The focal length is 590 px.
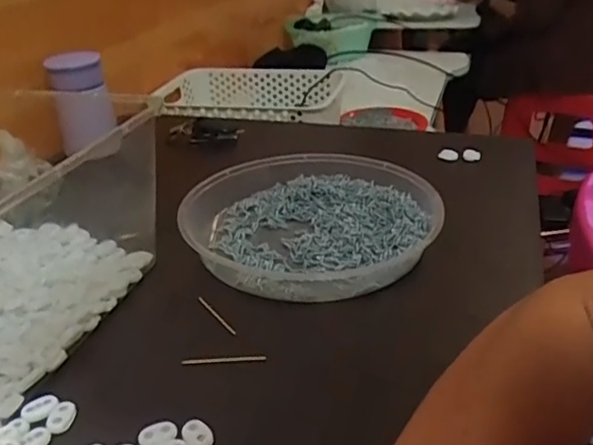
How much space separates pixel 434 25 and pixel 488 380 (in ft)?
5.39

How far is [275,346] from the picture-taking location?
1.373 ft

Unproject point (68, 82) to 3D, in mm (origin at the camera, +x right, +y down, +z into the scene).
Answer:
(-290, -178, 745)

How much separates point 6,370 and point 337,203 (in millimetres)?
326

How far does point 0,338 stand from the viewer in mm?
426

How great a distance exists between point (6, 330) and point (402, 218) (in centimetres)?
34.1

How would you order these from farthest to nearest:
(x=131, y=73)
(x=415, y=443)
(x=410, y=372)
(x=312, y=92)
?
(x=131, y=73) → (x=312, y=92) → (x=410, y=372) → (x=415, y=443)

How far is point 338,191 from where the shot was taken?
60.0cm

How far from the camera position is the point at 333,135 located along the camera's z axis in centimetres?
80.7

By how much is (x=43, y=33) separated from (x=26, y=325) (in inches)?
34.09

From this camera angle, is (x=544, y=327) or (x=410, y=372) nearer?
(x=544, y=327)

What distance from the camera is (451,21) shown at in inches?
66.46

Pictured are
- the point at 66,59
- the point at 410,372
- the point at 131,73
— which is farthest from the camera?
the point at 131,73

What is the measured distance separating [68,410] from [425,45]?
1757 mm

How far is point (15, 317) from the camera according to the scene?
1.460 ft

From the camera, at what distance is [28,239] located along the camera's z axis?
538 millimetres

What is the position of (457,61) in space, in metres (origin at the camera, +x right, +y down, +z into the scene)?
(0.399, -0.397, 1.450)

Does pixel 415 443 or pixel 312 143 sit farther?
pixel 312 143

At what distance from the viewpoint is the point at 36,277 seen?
491mm

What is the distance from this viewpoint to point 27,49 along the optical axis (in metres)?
1.14

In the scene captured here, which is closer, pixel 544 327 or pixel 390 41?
pixel 544 327

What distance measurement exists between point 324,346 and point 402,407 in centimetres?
6.8

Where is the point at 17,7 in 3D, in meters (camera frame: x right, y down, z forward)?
(-0.512, -0.394, 1.076)
